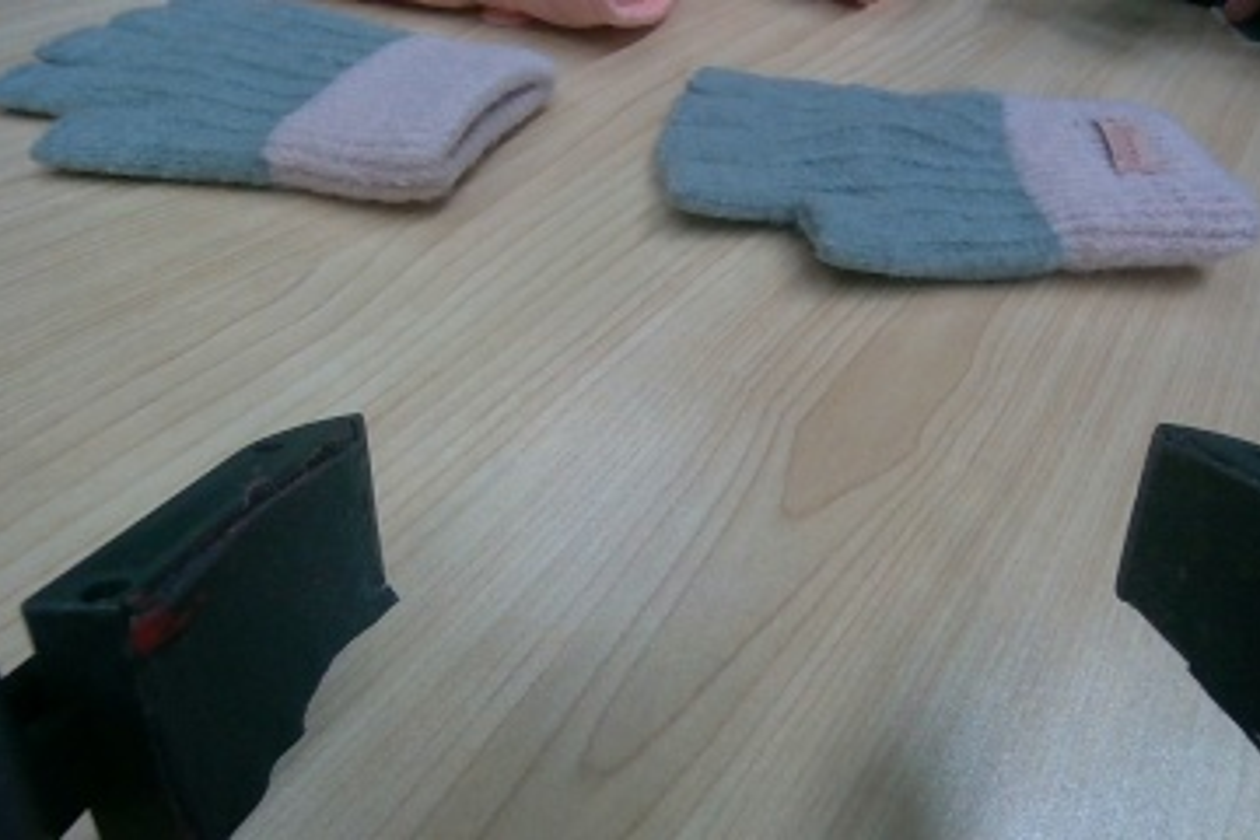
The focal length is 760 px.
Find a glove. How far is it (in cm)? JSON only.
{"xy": [939, 183], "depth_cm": 20.9}
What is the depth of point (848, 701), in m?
0.122
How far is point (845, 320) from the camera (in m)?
0.185
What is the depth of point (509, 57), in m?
0.233
